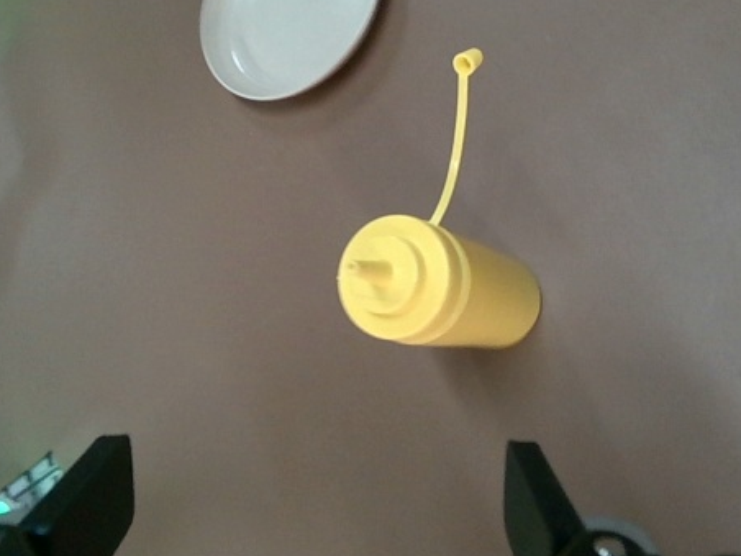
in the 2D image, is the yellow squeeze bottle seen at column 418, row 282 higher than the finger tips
Yes
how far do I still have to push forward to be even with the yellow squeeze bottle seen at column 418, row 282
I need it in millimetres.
About 133 mm
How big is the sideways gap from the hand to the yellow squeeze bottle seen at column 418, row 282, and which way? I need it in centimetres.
Right 4 cm
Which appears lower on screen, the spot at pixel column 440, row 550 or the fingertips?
The spot at pixel column 440, row 550
